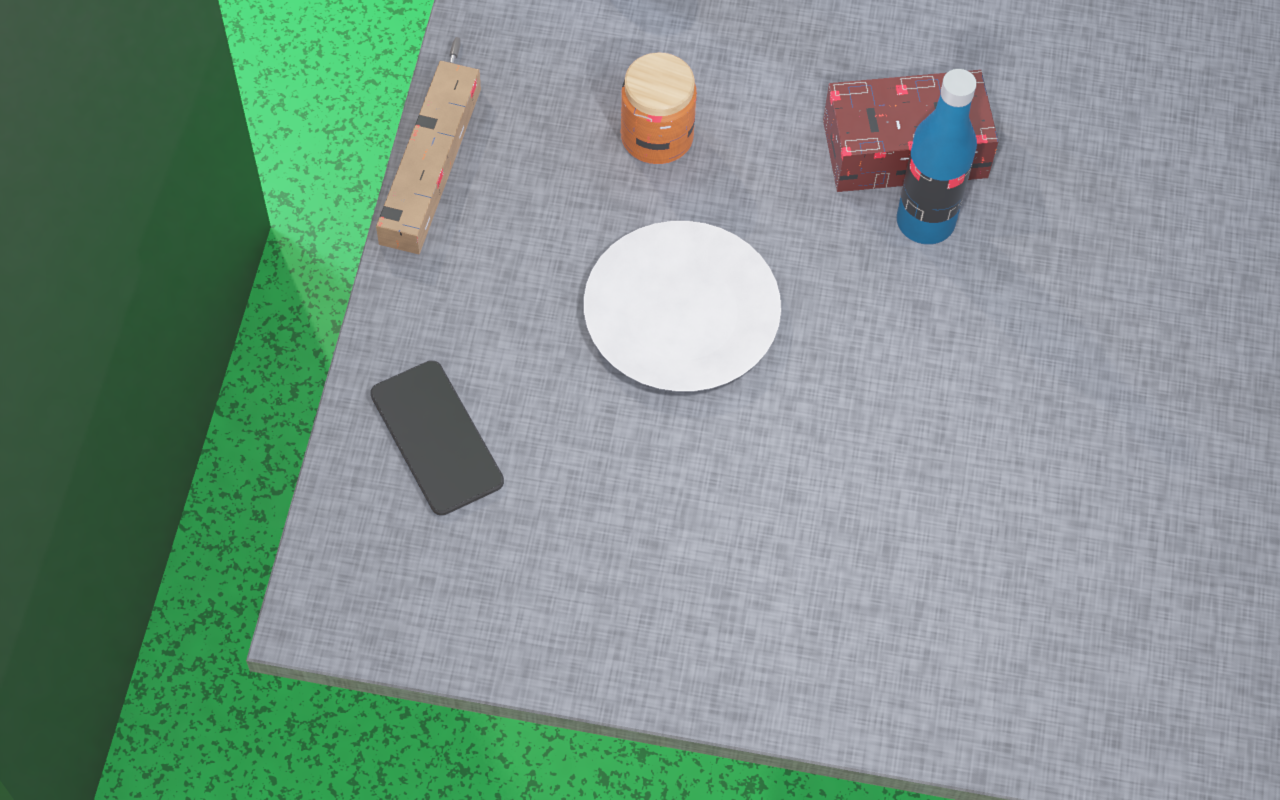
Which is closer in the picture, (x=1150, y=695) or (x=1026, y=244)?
(x=1150, y=695)

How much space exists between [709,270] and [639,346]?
11.1 centimetres

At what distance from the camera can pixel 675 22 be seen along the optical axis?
7.764 ft

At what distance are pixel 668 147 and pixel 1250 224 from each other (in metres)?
0.59

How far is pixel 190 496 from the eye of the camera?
307.2 centimetres

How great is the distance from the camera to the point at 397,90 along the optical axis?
11.140ft

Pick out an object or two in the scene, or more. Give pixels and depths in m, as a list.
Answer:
- jar (658,108): 2.196 m
- phone (437,437): 2.123 m

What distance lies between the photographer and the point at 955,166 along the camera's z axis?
6.965 feet

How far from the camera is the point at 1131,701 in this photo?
2022 millimetres

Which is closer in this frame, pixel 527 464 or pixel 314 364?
pixel 527 464

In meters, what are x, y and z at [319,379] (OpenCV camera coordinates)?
(-0.450, -0.029, 3.161)

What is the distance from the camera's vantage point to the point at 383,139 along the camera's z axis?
11.002 ft

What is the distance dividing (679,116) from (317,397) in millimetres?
1090

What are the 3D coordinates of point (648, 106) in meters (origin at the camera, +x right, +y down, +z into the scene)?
(0.008, -0.286, 2.197)

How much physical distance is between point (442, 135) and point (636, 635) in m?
0.56

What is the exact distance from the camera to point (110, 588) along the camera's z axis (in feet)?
9.13

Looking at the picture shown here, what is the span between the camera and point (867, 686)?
202.3 centimetres
